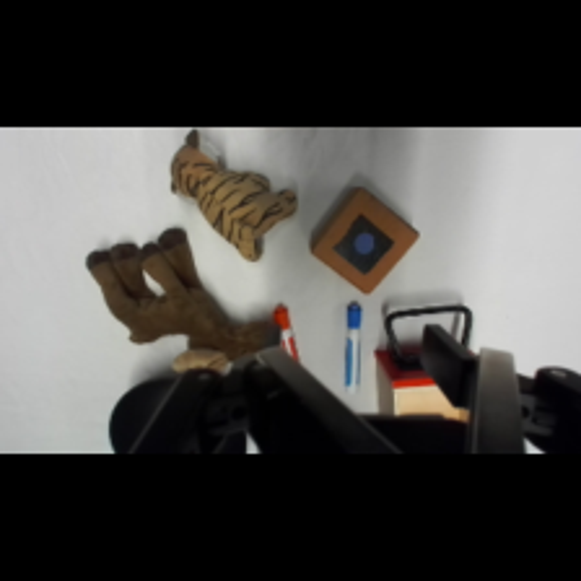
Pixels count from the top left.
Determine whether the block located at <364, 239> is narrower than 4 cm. No
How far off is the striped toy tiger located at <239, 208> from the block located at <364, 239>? 14.0 cm
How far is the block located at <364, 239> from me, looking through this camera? 34.9 cm
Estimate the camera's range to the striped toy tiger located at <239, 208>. 30.6 cm
